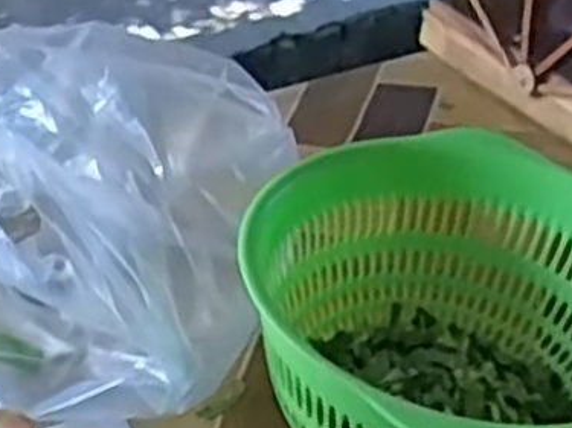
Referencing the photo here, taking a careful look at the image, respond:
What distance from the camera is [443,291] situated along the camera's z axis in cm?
66.1

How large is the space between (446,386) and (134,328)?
0.156m

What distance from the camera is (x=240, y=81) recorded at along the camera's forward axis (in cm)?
64.0

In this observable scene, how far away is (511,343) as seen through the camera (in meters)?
0.649

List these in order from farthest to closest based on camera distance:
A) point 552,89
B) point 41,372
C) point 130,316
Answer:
point 552,89 → point 41,372 → point 130,316

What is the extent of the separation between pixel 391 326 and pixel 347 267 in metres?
0.046

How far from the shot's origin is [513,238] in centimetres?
63.6

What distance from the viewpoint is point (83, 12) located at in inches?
109.17

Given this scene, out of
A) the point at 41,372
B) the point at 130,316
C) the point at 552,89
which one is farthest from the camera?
the point at 552,89

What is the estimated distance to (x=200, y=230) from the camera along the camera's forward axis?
22.55 inches

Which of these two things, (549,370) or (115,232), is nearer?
(115,232)

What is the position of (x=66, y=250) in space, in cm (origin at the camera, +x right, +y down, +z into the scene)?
(-11.1, 1.8, 54.9)

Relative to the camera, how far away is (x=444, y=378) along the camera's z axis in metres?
0.546

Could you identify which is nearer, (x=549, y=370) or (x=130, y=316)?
(x=130, y=316)

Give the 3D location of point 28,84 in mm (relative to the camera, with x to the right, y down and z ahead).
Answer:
(-142, -71, 598)

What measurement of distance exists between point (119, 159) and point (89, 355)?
11.4 cm

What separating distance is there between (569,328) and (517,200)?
0.078 metres

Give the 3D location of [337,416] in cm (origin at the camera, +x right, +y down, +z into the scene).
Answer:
(2.4, 9.3, 50.3)

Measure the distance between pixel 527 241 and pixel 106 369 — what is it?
9.80 inches

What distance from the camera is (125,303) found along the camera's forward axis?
0.538 m

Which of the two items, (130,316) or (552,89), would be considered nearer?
(130,316)

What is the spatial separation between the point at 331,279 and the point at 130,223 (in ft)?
0.473

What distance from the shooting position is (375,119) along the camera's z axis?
871 mm
